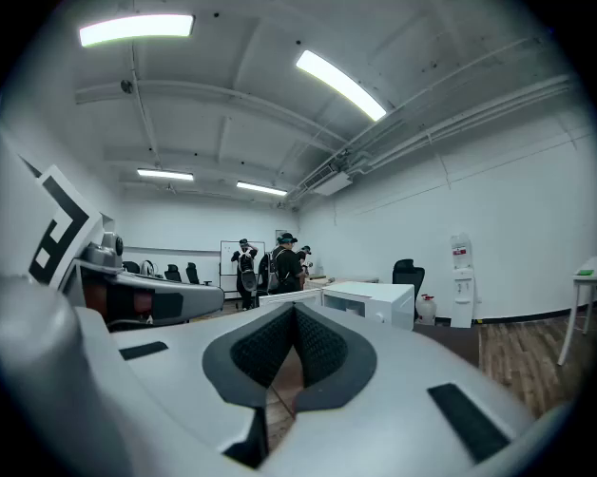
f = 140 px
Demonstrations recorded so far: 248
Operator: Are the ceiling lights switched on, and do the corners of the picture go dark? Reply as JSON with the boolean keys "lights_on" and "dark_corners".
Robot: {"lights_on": true, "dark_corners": true}
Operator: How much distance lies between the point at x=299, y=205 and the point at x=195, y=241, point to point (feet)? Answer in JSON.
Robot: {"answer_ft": 11.7}
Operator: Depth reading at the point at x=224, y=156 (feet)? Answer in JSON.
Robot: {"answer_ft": 9.0}
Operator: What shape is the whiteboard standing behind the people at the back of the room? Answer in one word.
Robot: Rectangular
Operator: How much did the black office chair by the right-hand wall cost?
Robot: Can't tell from the photo.
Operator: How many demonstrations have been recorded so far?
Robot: 248 demonstrations
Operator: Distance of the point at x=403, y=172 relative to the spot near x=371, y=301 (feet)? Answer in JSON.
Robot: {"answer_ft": 9.2}
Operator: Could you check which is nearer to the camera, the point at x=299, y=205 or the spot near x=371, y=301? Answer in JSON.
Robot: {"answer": "spot near x=371, y=301"}
